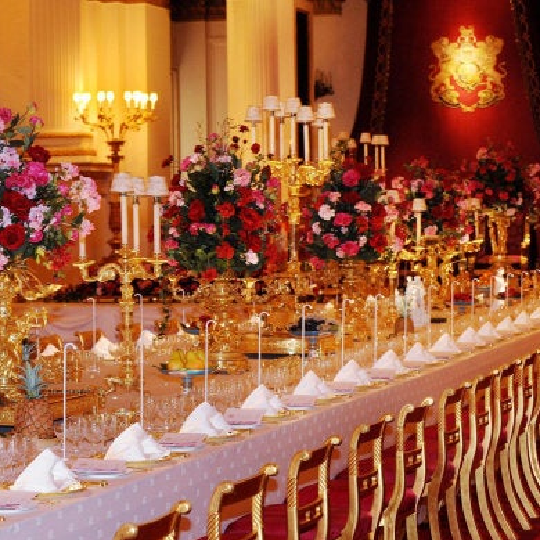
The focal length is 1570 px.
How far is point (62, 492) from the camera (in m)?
4.695
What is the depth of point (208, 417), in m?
5.938
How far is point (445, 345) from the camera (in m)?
9.430
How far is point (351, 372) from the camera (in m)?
7.742
